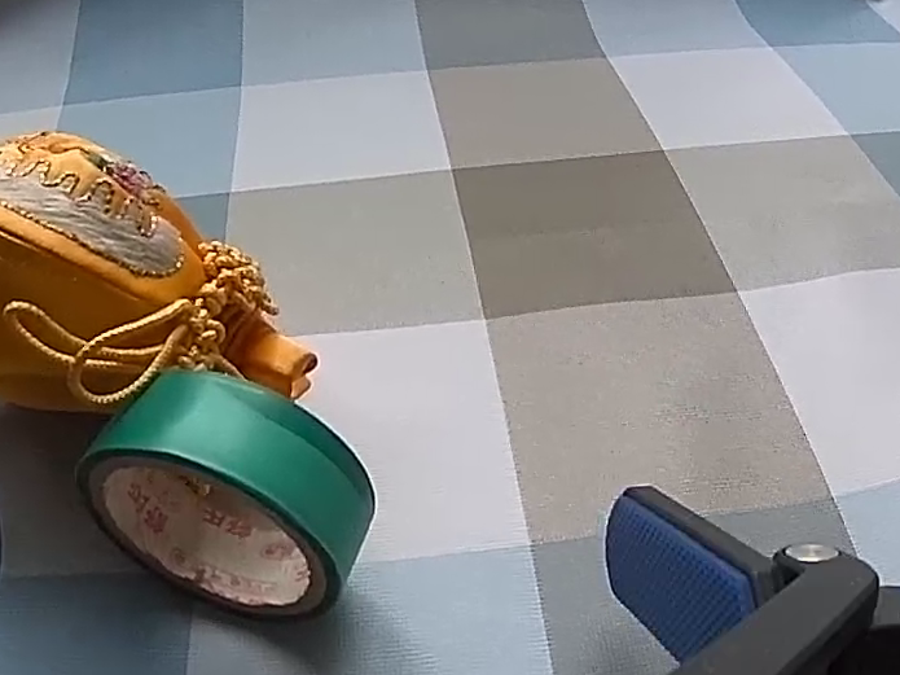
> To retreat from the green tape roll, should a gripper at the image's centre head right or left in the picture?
right
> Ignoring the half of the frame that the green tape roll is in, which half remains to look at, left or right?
right
